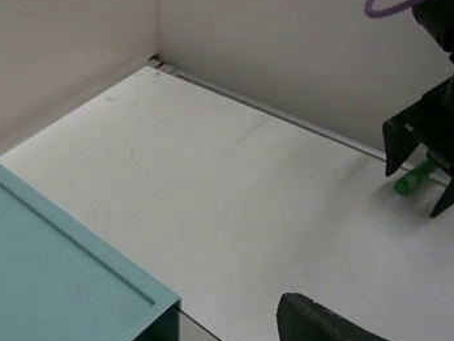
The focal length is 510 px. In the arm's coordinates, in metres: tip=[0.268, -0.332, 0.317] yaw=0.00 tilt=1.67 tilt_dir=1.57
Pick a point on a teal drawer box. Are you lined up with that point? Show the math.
Teal drawer box: at (64, 299)
Going straight down, the gripper lands: below the picture
Error right in the picture ≈ -0.062 m
Error up in the picture ≈ 0.118 m
Picture right, in the arm's axes = (cos(yaw), sin(yaw)) = (cos(0.00), sin(0.00)) = (1.000, 0.000)
Picture up, in the arm's axes = (-sin(yaw), cos(yaw)) = (0.000, 1.000)
Move = error right * picture right + error up * picture up = -0.062 * (1.000, 0.000) + 0.118 * (0.000, 1.000) = (-0.062, 0.118) m
Goal = tip + move = (0.268, -0.332) + (-0.062, 0.118) = (0.206, -0.214) m
Length of the move = sqrt((-0.062)^2 + 0.118^2) = 0.133 m
Lined up (within 0.02 m)? 0.133 >= 0.02, so no
